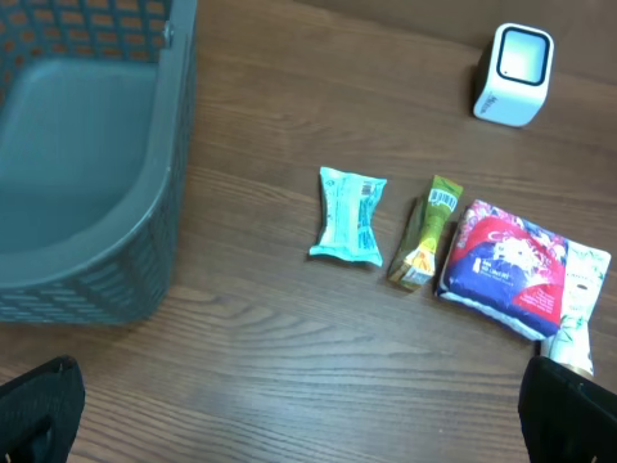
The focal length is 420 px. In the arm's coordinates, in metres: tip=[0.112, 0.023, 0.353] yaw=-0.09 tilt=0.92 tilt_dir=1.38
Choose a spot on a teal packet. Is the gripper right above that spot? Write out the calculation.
Teal packet: at (351, 190)
Where the gripper would land: (243, 424)
Offset right in the picture ≈ 0.118 m
Offset up in the picture ≈ 0.271 m
Picture right, in the arm's axes = (cos(yaw), sin(yaw)) = (cos(-0.09), sin(-0.09)) = (0.996, -0.090)
Picture up, in the arm's axes = (-sin(yaw), cos(yaw)) = (0.090, 0.996)
Move = offset right · picture right + offset up · picture up = 0.118 · (0.996, -0.090) + 0.271 · (0.090, 0.996) = (0.142, 0.259) m
Goal = tip + move = (0.112, 0.023) + (0.142, 0.259) = (0.254, 0.282) m
Distance to move = √(0.142² + 0.259²) = 0.295 m
Lined up (within 0.02 m)? 0.295 ≥ 0.02, so no
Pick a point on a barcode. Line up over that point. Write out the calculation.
Barcode: at (440, 197)
Where the gripper would land: (243, 424)
Offset right in the picture ≈ 0.215 m
Offset up in the picture ≈ 0.246 m
Picture right, in the arm's axes = (cos(yaw), sin(yaw)) = (cos(-0.09), sin(-0.09)) = (0.996, -0.090)
Picture up, in the arm's axes = (-sin(yaw), cos(yaw)) = (0.090, 0.996)
Move = offset right · picture right + offset up · picture up = 0.215 · (0.996, -0.090) + 0.246 · (0.090, 0.996) = (0.236, 0.226) m
Goal = tip + move = (0.112, 0.023) + (0.236, 0.226) = (0.348, 0.249) m
Distance to move = √(0.236² + 0.226²) = 0.327 m
Lined up before moving (within 0.02 m)? 0.327 ≥ 0.02, so no
